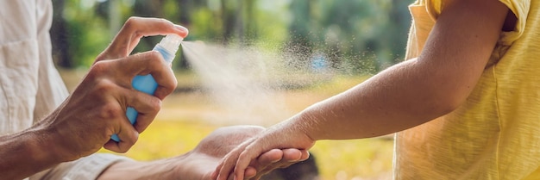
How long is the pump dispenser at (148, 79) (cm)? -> Maybe 12.0 cm.
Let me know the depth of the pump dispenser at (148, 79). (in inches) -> The depth is 45.7 in.
